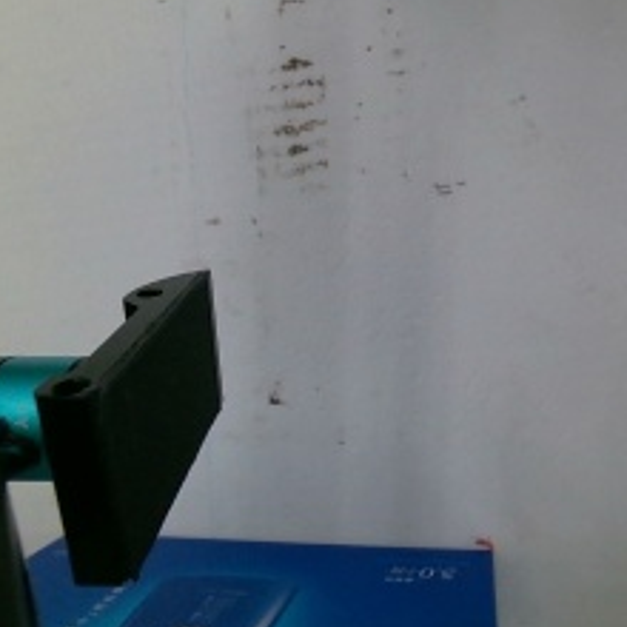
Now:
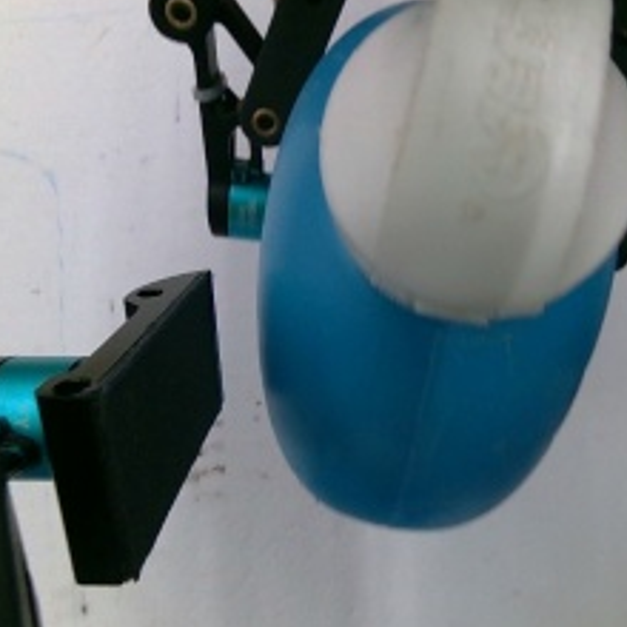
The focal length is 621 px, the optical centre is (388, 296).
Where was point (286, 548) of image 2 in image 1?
[379, 238]
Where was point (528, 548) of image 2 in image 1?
[605, 251]
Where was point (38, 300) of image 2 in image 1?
[163, 9]
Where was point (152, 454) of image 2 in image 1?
on the gripper
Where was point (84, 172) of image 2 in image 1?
out of view
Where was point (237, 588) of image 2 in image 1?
[335, 270]
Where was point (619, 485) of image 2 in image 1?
out of view
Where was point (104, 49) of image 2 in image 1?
out of view
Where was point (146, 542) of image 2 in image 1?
on the gripper
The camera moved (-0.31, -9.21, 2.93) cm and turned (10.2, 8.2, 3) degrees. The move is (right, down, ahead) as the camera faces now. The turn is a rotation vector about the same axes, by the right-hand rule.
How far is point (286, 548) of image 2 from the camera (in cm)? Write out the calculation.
In image 1: (379, 238)
Lens distortion: small
Corrected for the turn = (379, 238) rotated by (-10.2, -8.2, -3) degrees = (289, 352)
Parallax in y = 352 - 548 = -196 px
Pixels from centre = 352 - 296 = 56 px
Depth = (focal length · move down - pixels from centre · move ahead) / parallax = (621 · (-9.21) - 56 · 2.93) / (-196) = (-5719.41 - 164.08) / (-196) = -5883.49 / (-196) = 30.0 cm
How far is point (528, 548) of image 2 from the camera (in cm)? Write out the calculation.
In image 1: (605, 251)
Lens distortion: small
Corrected for the turn = (605, 251) rotated by (-10.2, -8.2, -3) degrees = (510, 353)
Parallax in y = 353 - 548 = -195 px
Pixels from centre = 353 - 296 = 57 px
Depth = (focal length · move down - pixels from centre · move ahead) / parallax = (621 · (-9.21) - 57 · 2.93) / (-195) = (-5719.41 - 167.01) / (-195) = -5886.42 / (-195) = 30.2 cm
